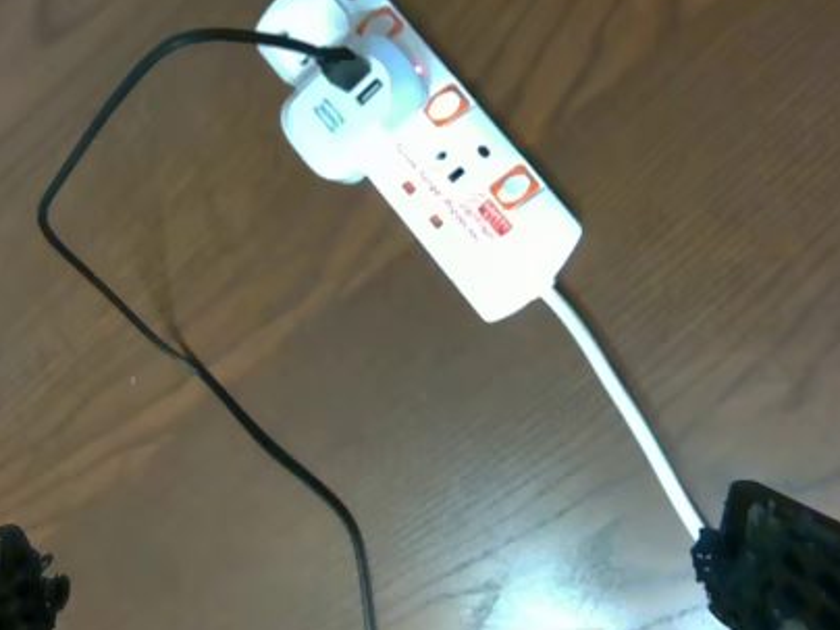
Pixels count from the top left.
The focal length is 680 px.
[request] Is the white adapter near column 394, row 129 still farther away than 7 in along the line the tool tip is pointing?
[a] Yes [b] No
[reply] [a]
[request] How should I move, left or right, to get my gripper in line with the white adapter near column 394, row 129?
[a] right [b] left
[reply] [a]
